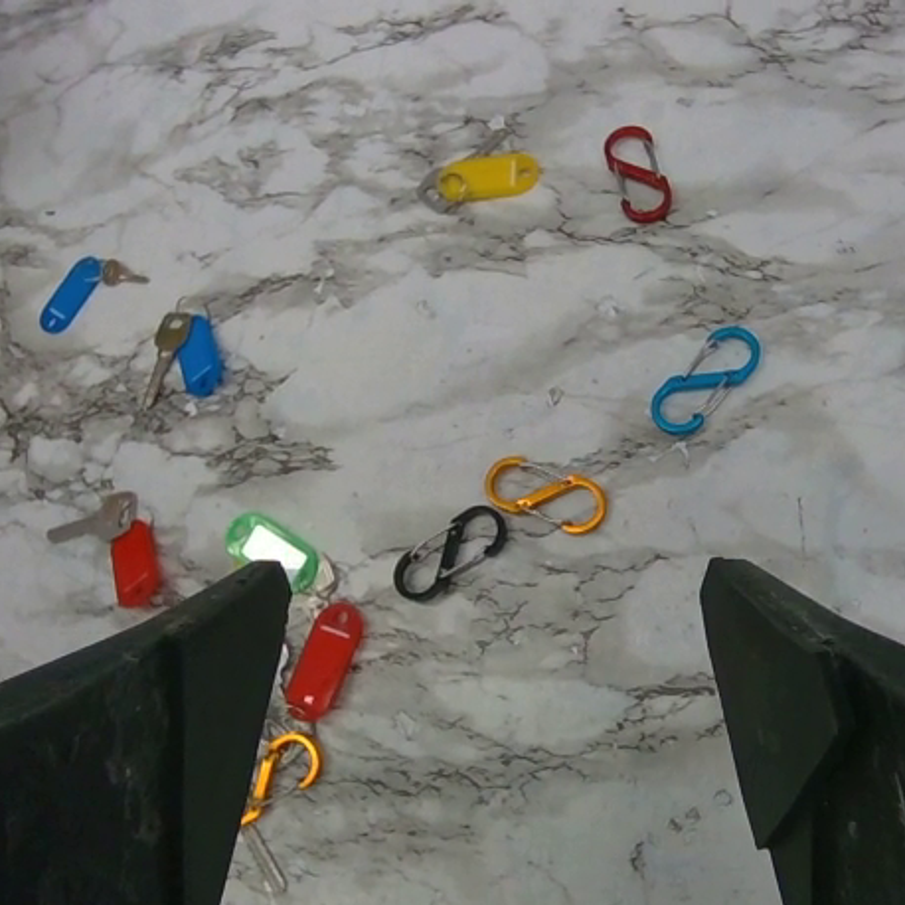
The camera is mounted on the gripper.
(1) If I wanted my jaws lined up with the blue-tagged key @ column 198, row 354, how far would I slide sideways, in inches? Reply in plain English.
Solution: The sideways correction needed to align the end effector with the blue-tagged key @ column 198, row 354 is 6.0 in to the left.
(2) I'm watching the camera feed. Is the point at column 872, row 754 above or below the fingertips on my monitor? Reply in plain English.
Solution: The point at column 872, row 754 appears below the fingertips in the picture.
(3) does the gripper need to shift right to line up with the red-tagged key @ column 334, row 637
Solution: No
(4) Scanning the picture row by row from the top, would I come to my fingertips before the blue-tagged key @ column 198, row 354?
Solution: No.
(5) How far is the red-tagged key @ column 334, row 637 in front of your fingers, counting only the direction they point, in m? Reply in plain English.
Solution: Counting only the direction the gripper points, the red-tagged key @ column 334, row 637 is ahead of the jaw tips by 0.072 m.
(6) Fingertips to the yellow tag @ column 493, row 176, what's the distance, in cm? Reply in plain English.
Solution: The straight-line distance between the gripper tips and the yellow tag @ column 493, row 176 is 27.1 cm.
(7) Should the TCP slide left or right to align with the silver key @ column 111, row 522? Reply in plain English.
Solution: The silver key @ column 111, row 522 lies to the gripper's left.
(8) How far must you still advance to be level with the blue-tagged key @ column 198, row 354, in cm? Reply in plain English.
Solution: The forward offset of the blue-tagged key @ column 198, row 354 from the gripper's fingertips along the gripper's pointing direction is 21.2 cm.
